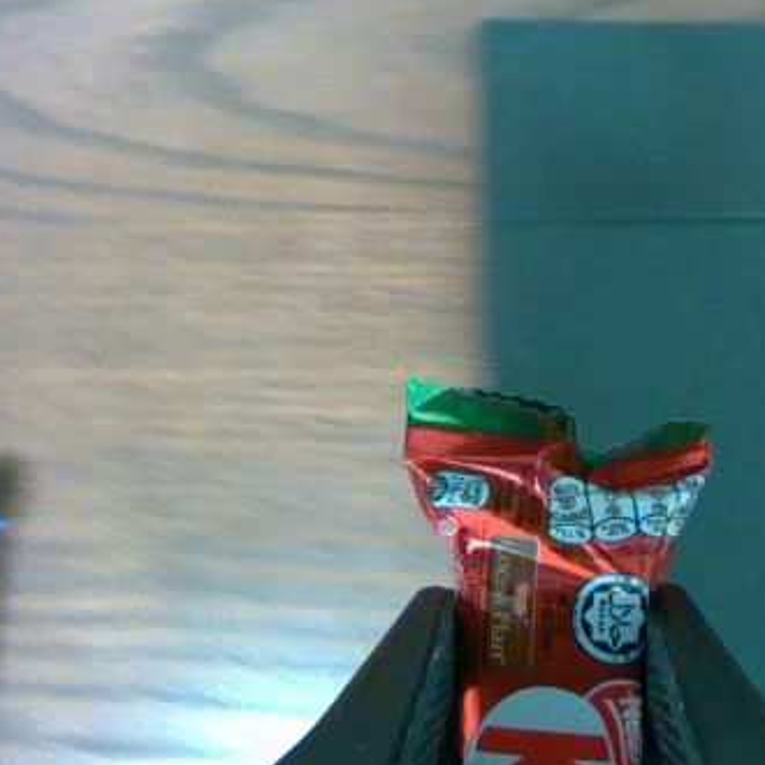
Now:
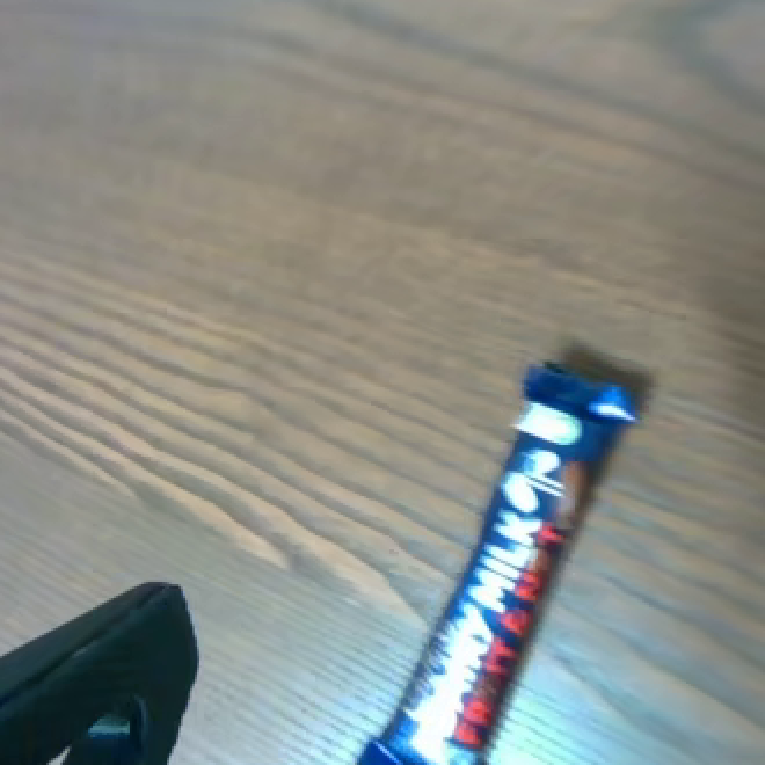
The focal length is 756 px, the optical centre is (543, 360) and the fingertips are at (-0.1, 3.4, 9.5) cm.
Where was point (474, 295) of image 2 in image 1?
out of view
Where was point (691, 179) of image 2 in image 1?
out of view
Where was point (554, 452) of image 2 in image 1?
out of view
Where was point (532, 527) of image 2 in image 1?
out of view
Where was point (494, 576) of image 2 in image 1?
out of view
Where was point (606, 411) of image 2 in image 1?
out of view
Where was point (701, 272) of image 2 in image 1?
[37, 326]
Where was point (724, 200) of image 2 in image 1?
[41, 243]
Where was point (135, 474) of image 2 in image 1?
out of view
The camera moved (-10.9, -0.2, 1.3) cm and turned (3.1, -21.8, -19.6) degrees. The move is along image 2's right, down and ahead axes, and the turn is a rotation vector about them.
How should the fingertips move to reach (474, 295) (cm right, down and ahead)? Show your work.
In image 1: out of view, so can't triangulate
Estimated depth ≈ 29.1 cm
Right of the camera = (x - centre x) * depth / focal length = (474 - 543) * 29.1 / 756 = -2.7 cm
Down from the camera = (y - centre y) * depth / focal length = (295 - 360) * 29.1 / 756 = -2.5 cm
Offset = (right, down, depth) - fingertips = (-2.7, -2.5, 29.1) - (-0.1, 3.4, 9.5) = (-2.6, -5.9, 19.6) cm
If I closed now, would that point be between the fingertips? no
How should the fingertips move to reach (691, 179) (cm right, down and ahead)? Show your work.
In image 1: out of view, so can't triangulate
Estimated depth ≈ 28.2 cm
Right of the camera = (x - centre x) * depth / focal length = (691 - 543) * 28.2 / 756 = 5.5 cm
Down from the camera = (y - centre y) * depth / focal length = (179 - 360) * 28.2 / 756 = -6.8 cm
Offset = (right, down, depth) - fingertips = (5.5, -6.8, 28.2) - (-0.1, 3.4, 9.5) = (5.6, -10.2, 18.7) cm
If I closed now, would that point be between the fingertips? no
